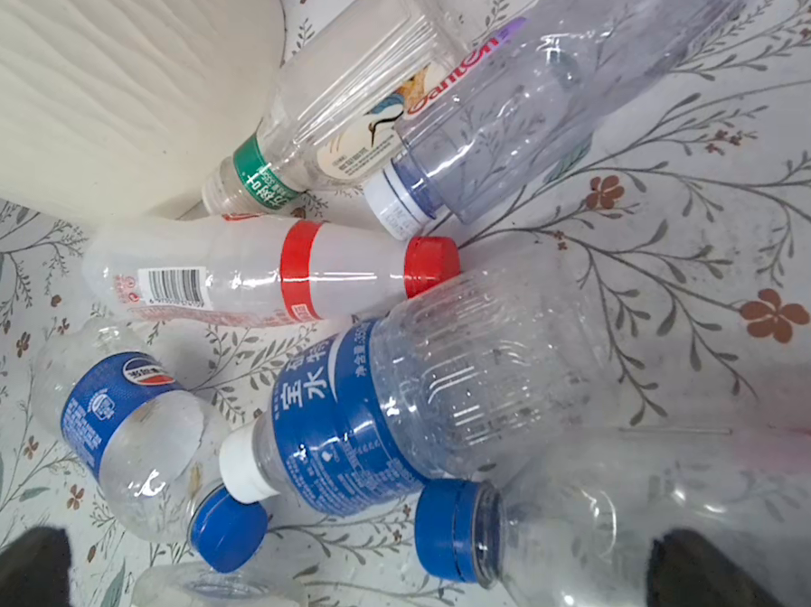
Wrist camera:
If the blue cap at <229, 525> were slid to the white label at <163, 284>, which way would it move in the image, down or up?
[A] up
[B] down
[A]
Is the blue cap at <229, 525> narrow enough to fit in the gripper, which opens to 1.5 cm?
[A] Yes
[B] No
[B]
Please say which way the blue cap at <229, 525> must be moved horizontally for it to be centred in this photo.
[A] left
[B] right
[B]
